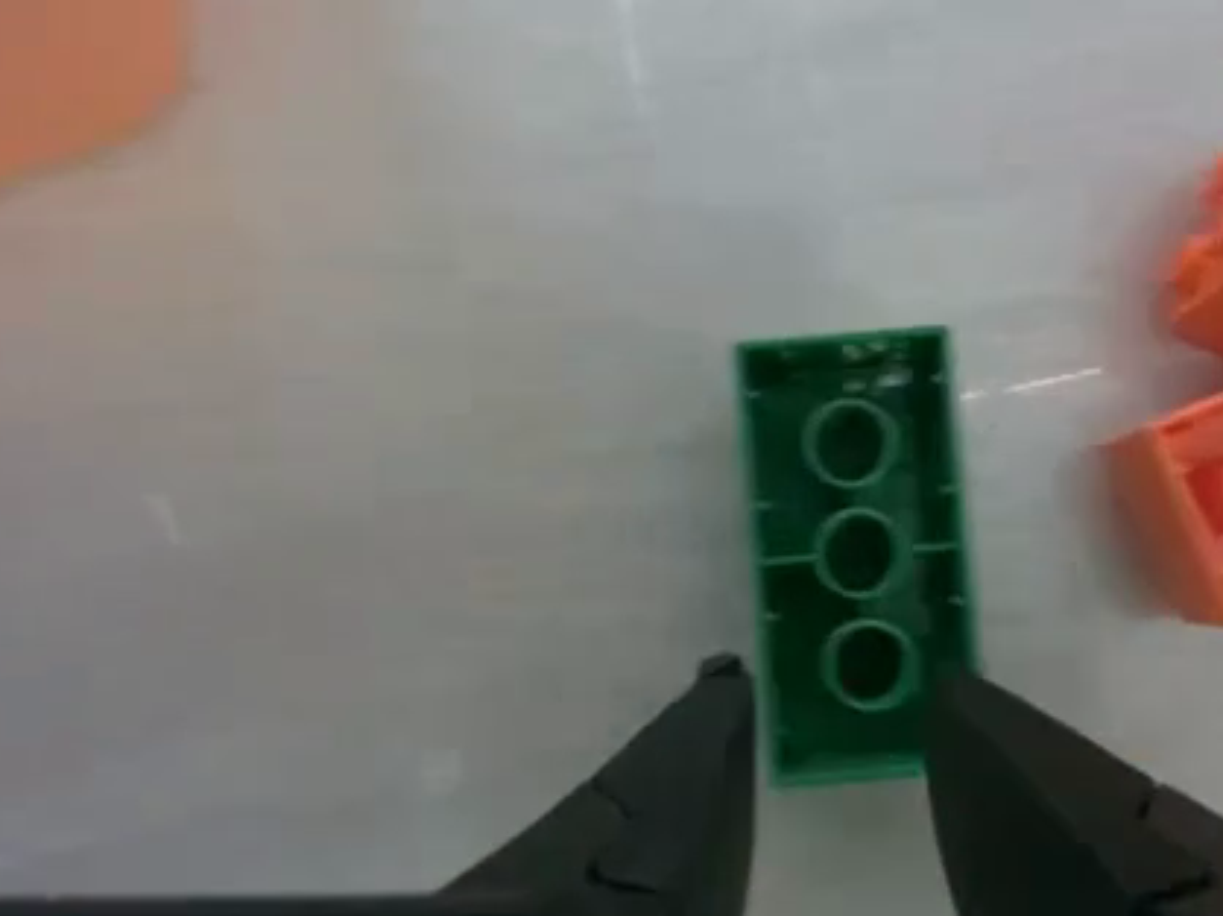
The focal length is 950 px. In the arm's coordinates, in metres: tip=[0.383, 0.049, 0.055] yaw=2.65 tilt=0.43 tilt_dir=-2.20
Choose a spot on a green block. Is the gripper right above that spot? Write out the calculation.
Green block: at (852, 551)
Going straight down, the gripper lands at: (823, 686)
Offset right in the image ≈ 0.004 m
Offset up in the image ≈ 0.018 m
Image right, in the arm's axes = (cos(yaw), sin(yaw)) = (cos(2.65), sin(2.65)) = (-0.882, 0.472)
Image up, in the arm's axes = (-sin(yaw), cos(yaw)) = (-0.472, -0.882)
Move = offset right × image right + offset up × image up = 0.004 × (-0.882, 0.472) + 0.018 × (-0.472, -0.882) = (-0.012, -0.014) m
Target = tip + move = (0.383, 0.049) + (-0.012, -0.014) = (0.371, 0.035) m
Distance to move = √((-0.012)² + (-0.014)²) = 0.018 m
Lined up (within 0.02 m)? 0.018 < 0.02, so yes
